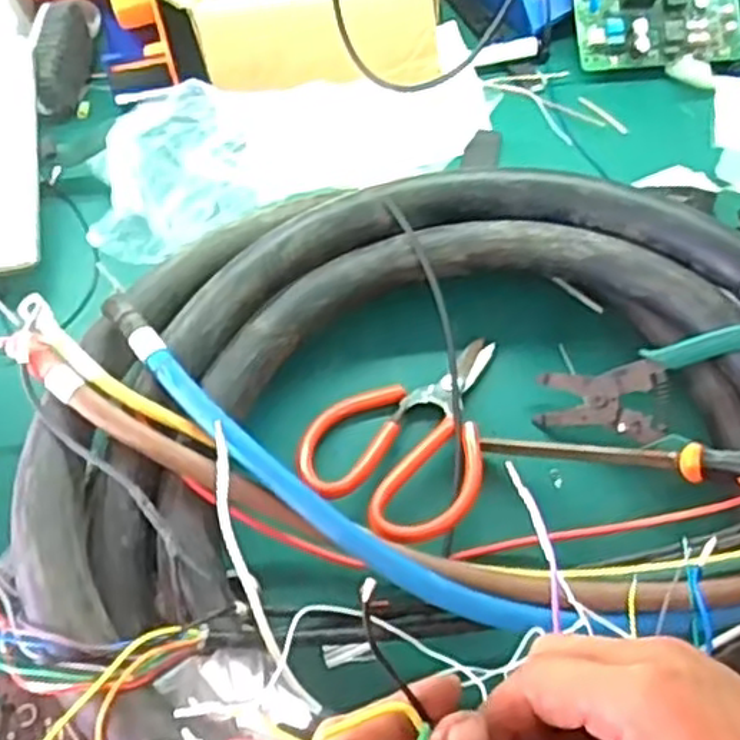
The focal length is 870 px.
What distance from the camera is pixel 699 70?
30.66 inches

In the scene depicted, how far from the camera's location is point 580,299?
0.675m

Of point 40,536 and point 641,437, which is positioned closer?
point 40,536

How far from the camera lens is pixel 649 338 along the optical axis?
649 mm

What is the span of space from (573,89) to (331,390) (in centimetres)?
37.4

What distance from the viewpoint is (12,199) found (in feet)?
2.337

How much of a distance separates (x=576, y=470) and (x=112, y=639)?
0.314 metres

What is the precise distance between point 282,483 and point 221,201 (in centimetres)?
27.5

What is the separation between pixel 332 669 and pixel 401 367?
0.232 m

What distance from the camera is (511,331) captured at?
66.5cm

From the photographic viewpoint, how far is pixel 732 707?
0.905 ft

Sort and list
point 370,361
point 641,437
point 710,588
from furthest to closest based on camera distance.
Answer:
1. point 370,361
2. point 641,437
3. point 710,588

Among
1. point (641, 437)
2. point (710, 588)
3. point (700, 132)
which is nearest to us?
point (710, 588)

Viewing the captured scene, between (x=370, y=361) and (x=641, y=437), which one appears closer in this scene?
(x=641, y=437)

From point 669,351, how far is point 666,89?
332 millimetres

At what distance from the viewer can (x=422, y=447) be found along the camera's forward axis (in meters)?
0.608

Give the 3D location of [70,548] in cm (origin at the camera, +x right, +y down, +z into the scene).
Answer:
(-17.3, 10.3, 51.7)

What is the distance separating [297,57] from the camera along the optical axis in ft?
2.403

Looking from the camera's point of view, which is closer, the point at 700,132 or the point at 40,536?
the point at 40,536

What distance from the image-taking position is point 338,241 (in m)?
0.638

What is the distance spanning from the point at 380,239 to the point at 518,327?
0.127 metres

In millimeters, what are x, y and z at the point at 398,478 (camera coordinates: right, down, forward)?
(19, 72, 584)

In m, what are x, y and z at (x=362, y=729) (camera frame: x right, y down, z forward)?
(-0.002, 0.121, 0.298)
